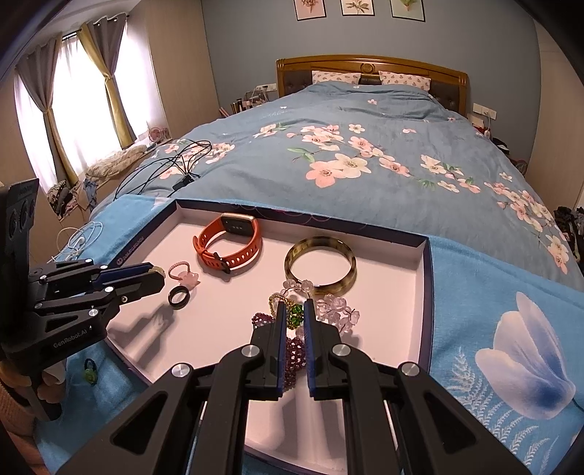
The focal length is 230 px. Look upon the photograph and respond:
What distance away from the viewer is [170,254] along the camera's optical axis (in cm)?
23.1

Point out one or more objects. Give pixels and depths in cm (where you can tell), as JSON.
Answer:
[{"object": "light blue floral cloth", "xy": [511, 329]}, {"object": "pink charm", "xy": [184, 274], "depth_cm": 19.5}, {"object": "clear crystal beads", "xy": [336, 309]}, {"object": "small green ornament", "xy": [89, 372]}, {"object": "lid", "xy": [425, 255], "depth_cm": 16.5}, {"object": "black ring", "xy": [179, 295]}]

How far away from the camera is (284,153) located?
0.487 m

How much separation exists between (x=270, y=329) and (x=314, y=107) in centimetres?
112.8

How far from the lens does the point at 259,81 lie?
1917 millimetres

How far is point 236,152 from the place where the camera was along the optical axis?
0.562 meters

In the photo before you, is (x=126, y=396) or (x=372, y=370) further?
(x=126, y=396)

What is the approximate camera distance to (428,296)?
5.32 inches

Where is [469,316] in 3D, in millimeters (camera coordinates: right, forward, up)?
(145, 138, -52)

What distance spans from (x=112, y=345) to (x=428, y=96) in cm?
197.3

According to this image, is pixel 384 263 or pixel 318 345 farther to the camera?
pixel 384 263

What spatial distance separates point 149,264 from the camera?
0.546 ft

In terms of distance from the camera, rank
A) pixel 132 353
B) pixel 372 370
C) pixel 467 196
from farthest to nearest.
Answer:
pixel 467 196 → pixel 132 353 → pixel 372 370

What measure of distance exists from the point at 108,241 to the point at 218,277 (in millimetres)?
243

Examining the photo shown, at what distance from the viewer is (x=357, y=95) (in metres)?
1.300

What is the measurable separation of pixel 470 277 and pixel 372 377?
17.1 cm

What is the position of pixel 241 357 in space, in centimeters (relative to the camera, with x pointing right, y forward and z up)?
(-1.9, 7.4, -3.8)

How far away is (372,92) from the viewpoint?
4.255 ft
